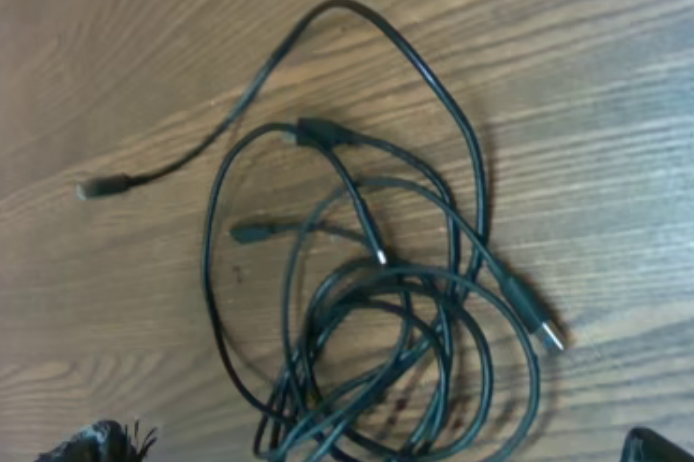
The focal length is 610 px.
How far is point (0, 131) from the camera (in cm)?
59.5
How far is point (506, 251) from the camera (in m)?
0.280
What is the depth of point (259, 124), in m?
0.378
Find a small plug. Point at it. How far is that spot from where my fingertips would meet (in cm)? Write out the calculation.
Where the fingertips would meet: at (384, 457), depth: about 9.5 cm
Small plug: at (522, 296), depth: about 26.9 cm
Forward = object depth - fingertip depth = 26.9 - 9.5 = 17.4 cm
Right of the fingertips: about 6.1 cm
Down from the fingertips: about -0.7 cm
Total distance = sqrt(forward^2 + right^2 + down^2) = sqrt(17.4^2 + 6.1^2 + (-0.7)^2) = 18.5 cm
